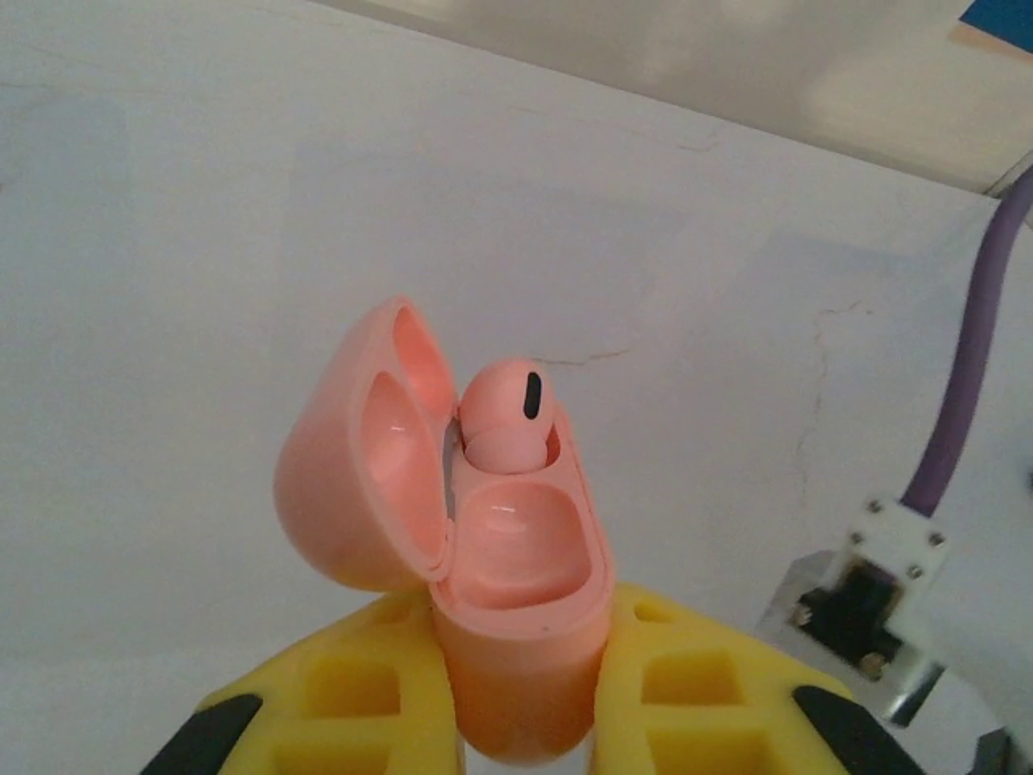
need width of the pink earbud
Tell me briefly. 14 millimeters
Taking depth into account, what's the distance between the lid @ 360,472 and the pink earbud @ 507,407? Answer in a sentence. My estimate is 37 millimeters.
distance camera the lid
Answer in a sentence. It's 61 millimeters away.
